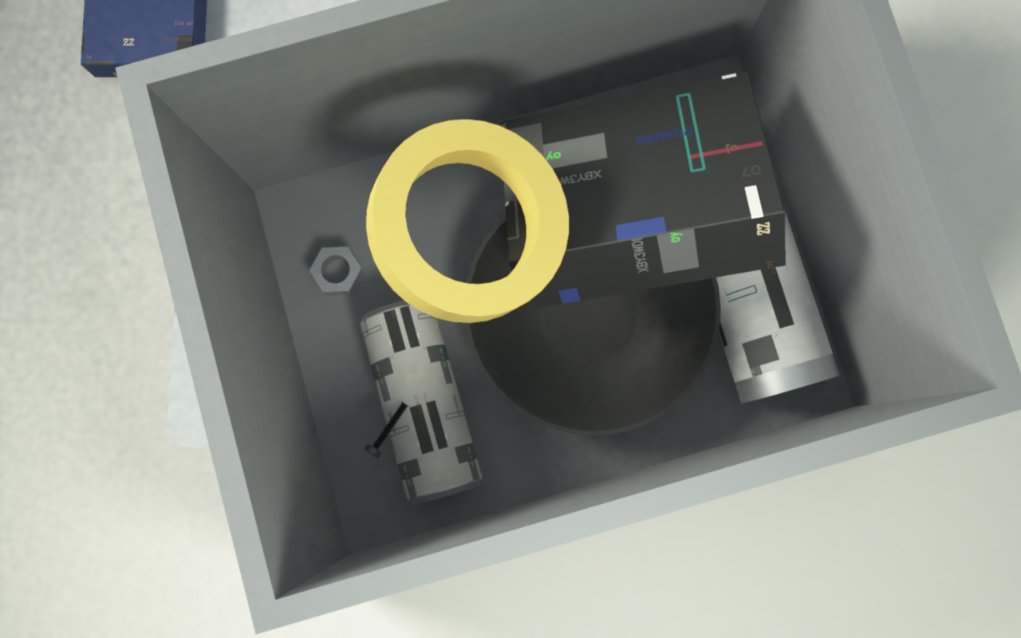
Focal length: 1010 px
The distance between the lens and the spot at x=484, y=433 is 72 cm.
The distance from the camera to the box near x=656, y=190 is 59 cm.
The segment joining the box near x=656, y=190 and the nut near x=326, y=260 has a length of 26 cm.
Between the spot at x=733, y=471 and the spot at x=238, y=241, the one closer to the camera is the spot at x=733, y=471.
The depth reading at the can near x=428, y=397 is 67 cm.
